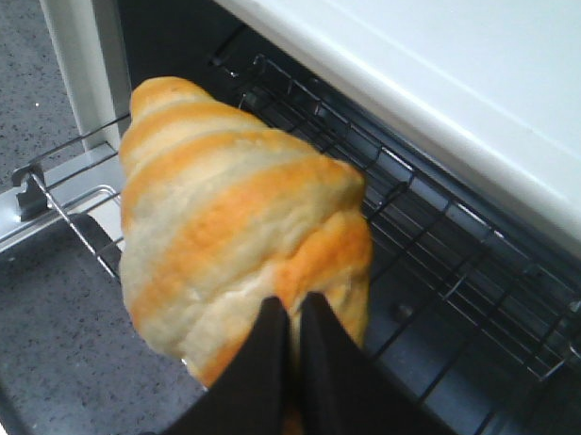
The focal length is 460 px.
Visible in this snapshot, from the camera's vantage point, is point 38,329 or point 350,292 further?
point 38,329

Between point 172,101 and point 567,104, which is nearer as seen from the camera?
point 567,104

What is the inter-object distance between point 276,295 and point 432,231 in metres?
0.200

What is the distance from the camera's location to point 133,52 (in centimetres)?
22.4

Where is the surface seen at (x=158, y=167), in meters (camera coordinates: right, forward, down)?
(-0.034, 0.118, -0.013)

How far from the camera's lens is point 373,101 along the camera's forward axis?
0.113 m

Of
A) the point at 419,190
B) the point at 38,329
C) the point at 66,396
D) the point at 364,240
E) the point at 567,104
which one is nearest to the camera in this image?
the point at 567,104

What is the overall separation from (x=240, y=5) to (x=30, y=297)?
21.4 centimetres

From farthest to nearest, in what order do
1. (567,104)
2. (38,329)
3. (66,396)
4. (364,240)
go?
(38,329) → (66,396) → (364,240) → (567,104)

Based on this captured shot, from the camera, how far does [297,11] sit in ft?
0.374

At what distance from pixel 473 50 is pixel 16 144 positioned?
0.327 m

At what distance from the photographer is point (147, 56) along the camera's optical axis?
231 millimetres

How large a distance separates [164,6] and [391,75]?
0.510 feet

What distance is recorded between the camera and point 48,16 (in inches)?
8.14

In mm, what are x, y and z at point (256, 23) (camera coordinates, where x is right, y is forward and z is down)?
(-9, 127, -54)

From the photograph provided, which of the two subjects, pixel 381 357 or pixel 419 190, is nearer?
pixel 381 357

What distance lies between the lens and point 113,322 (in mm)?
258

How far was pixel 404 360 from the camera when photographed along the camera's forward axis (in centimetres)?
23.7

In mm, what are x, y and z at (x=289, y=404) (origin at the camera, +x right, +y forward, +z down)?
(0, 99, 39)

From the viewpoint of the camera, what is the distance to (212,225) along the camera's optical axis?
106 mm

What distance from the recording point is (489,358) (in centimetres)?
24.6

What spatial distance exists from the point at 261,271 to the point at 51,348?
0.185 metres

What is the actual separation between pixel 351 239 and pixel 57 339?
196mm
